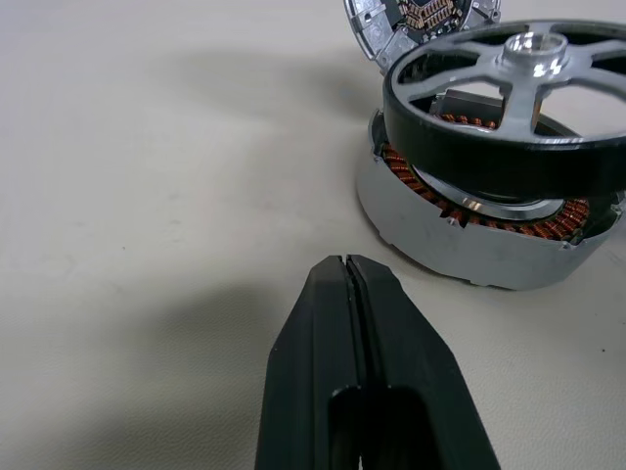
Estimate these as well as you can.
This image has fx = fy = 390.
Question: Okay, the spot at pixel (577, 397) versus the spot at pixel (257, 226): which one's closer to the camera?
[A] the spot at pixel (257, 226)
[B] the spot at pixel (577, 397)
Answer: [B] the spot at pixel (577, 397)

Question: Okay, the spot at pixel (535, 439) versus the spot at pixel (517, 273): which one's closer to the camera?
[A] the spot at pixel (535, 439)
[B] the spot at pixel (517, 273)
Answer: [A] the spot at pixel (535, 439)

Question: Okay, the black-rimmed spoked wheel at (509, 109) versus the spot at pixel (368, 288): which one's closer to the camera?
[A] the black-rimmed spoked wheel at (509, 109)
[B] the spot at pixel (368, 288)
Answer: [B] the spot at pixel (368, 288)

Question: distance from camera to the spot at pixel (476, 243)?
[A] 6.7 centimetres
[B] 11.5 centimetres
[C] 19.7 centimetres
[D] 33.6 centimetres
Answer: [B] 11.5 centimetres

